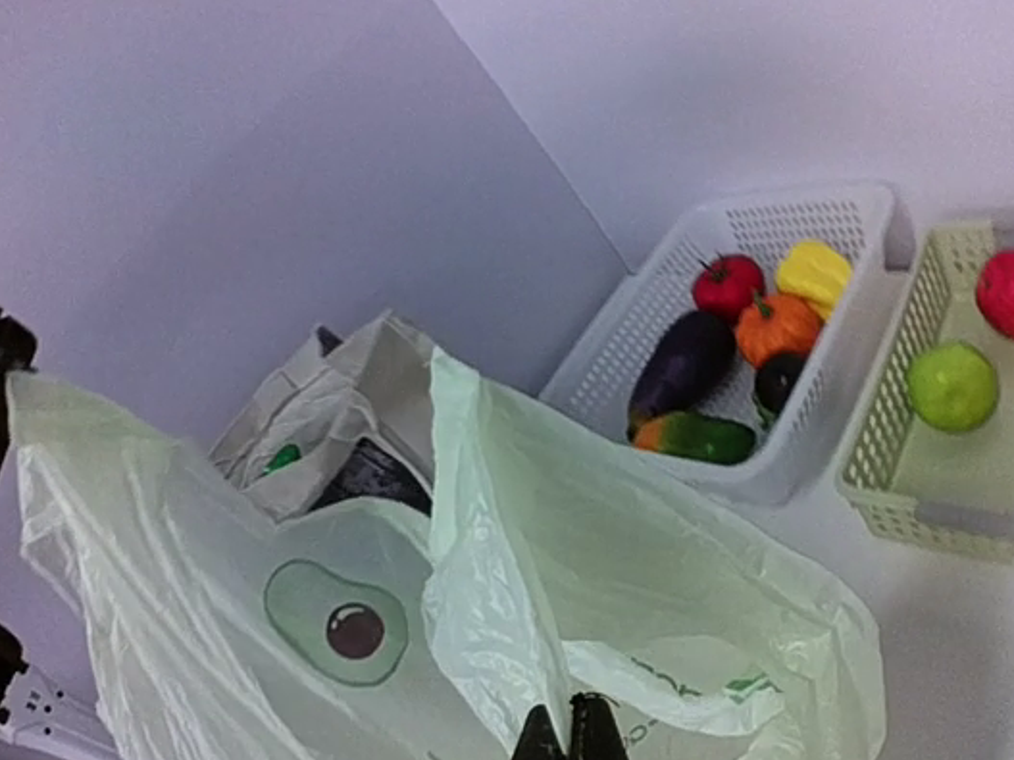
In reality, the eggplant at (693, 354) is 63 millimeters wide.
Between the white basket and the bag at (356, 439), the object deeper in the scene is the white basket.
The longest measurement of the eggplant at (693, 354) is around 137 millimeters.
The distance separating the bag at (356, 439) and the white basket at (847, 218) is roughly 506 millimeters.
